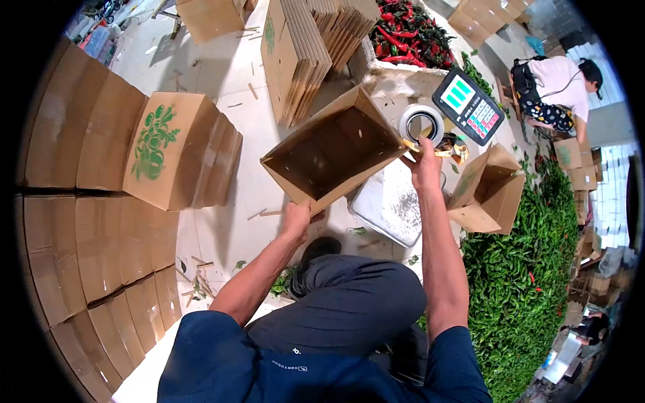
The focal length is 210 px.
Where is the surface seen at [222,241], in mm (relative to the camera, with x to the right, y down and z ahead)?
(-419, 151, 731)

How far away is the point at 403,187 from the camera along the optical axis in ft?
2.295

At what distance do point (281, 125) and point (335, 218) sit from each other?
406 millimetres

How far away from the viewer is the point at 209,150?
48.5 centimetres

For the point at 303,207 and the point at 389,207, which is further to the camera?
the point at 389,207

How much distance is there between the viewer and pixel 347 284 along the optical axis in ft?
1.095

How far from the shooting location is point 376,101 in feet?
2.519

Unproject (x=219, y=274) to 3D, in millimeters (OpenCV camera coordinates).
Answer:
(-446, 291, 726)

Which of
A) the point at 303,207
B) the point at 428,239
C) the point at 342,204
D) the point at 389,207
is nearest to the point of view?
the point at 428,239

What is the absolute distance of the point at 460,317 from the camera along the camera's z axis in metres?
0.268

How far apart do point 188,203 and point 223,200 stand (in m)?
0.225

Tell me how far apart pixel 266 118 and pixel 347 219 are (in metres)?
0.507

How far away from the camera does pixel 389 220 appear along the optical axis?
69.3 cm

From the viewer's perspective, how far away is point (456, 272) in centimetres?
31.3

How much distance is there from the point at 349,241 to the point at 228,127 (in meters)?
0.589

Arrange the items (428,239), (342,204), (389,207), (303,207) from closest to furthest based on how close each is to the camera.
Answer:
(428,239)
(303,207)
(389,207)
(342,204)

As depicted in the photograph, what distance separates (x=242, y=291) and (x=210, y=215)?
49.8 centimetres

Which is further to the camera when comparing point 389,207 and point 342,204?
point 342,204

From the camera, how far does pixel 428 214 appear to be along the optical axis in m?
0.388

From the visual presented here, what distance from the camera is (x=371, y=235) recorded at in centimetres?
78.7

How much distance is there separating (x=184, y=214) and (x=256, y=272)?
0.575m

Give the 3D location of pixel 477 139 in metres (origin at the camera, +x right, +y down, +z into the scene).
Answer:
(0.476, -0.206, 0.510)
